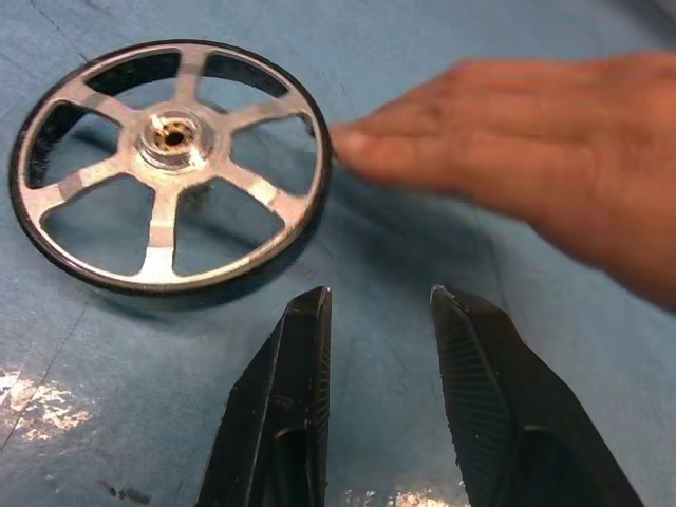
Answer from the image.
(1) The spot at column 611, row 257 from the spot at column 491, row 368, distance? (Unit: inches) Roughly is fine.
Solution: 2 inches.
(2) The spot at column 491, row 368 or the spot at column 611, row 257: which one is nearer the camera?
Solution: The spot at column 491, row 368.
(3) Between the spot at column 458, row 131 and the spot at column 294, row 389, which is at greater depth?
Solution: The spot at column 458, row 131.
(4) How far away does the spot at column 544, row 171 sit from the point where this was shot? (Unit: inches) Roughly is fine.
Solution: 4 inches.
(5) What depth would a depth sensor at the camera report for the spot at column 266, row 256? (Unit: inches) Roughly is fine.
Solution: 5 inches.
